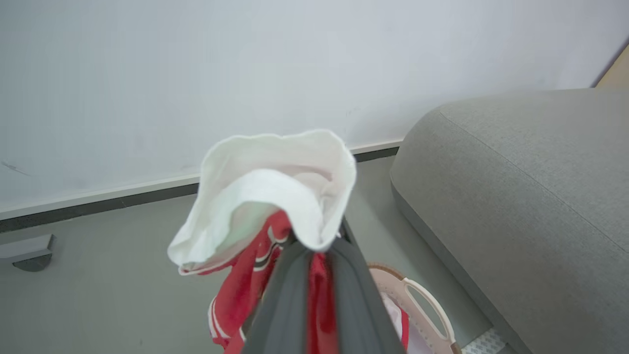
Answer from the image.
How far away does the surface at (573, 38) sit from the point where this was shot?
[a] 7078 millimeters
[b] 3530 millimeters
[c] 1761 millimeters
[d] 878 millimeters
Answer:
d
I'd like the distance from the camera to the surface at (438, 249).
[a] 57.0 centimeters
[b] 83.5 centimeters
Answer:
a
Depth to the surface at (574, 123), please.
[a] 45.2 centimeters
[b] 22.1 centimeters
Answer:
a
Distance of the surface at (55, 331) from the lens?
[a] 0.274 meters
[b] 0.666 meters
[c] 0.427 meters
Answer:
c
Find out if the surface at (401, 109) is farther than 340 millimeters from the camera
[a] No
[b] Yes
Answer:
b
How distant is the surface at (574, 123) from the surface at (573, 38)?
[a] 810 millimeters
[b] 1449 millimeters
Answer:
a
